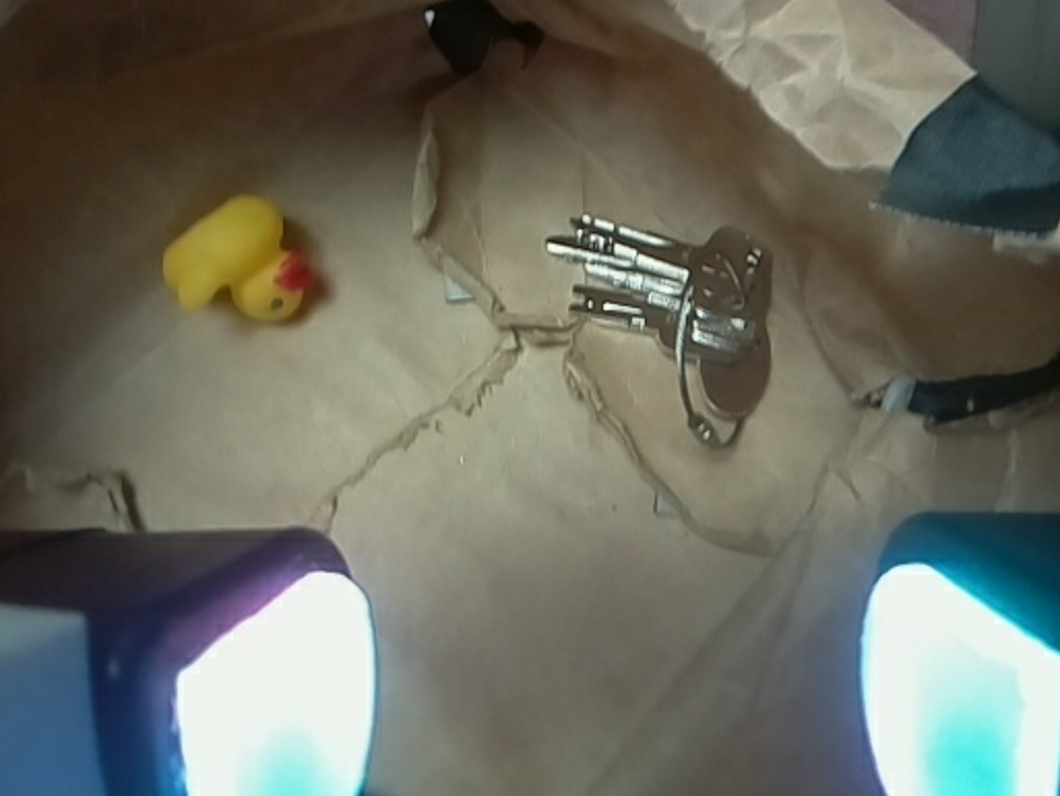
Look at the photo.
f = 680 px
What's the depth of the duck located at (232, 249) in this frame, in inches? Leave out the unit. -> 6.2
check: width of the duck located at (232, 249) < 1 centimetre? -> No.
